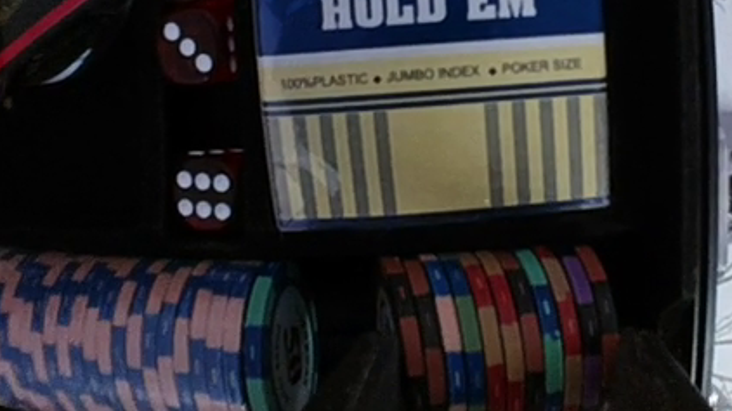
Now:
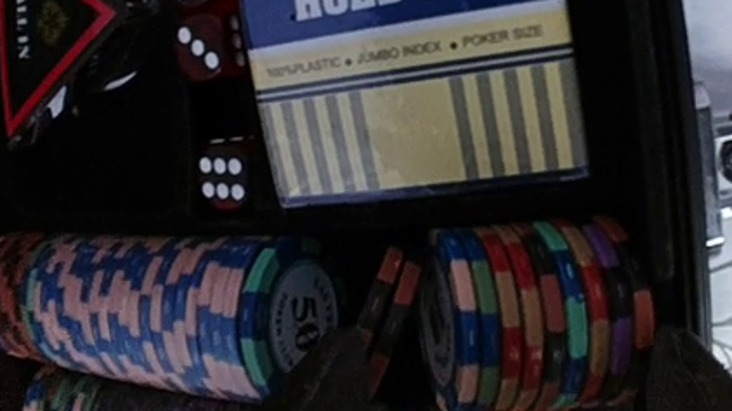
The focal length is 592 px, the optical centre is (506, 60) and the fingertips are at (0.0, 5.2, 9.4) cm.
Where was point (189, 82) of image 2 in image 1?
[171, 85]
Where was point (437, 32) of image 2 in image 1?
[477, 56]
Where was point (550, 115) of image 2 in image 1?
[580, 146]
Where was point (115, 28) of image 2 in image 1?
[81, 14]
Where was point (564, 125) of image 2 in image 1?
[592, 156]
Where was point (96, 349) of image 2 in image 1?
[50, 387]
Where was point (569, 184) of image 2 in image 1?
[588, 213]
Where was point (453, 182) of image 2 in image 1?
[475, 209]
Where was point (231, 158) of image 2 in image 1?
[217, 174]
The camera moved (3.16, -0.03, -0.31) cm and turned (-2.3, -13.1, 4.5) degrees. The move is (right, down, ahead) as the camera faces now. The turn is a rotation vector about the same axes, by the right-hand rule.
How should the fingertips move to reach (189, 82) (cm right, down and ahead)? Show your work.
Same point in image 1: (171, 85)
Lens distortion: noticeable, but triangulation still works here
Corrected for the turn = (171, 85) rotated by (2.3, 13.1, -4.5) degrees = (334, 79)
Disparity in x = 334 - 189 = 145 px
Pixels from centre = 334 - 506 = -172 px
Depth = (focal length * move right - pixels from centre * move ahead) / disparity = (592 * 3.16 - (-172) * (-0.31)) / 145 = (1870.72 - 53.32) / 145 = 1817.4 / 145 = 12.5 cm
Right of the camera ~ -7.4 cm
Down from the camera ~ 0.5 cm
Offset = (right, down, depth) - fingertips = (-7.4, 0.5, 12.5) - (0.0, 5.2, 9.4) = (-7.4, -4.7, 3.1) cm
Between the fingers? no
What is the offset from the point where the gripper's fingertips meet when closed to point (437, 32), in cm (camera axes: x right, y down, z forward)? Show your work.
Same point in image 1: (477, 56)
Lens distortion: small
Corrected for the turn = (477, 56) rotated by (2.3, 13.1, -4.5) degrees = (612, 29)
Disparity in x = 612 - 437 = 175 px
Pixels from centre = 612 - 506 = 106 px
Depth = (focal length * move right - pixels from centre * move ahead) / disparity = (592 * 3.16 - 106 * (-0.31)) / 175 = (1870.72 - (-32.86)) / 175 = 1903.58 / 175 = 10.9 cm
Right of the camera = (x - centre x) * depth / focal length = (437 - 506) * 10.9 / 592 = -1.3 cm
Down from the camera = (y - centre y) * depth / focal length = (32 - 60) * 10.9 / 592 = -0.5 cm
Offset = (right, down, depth) - fingertips = (-1.3, -0.5, 10.9) - (0.0, 5.2, 9.4) = (-1.3, -5.7, 1.5) cm
Between the fingers? no
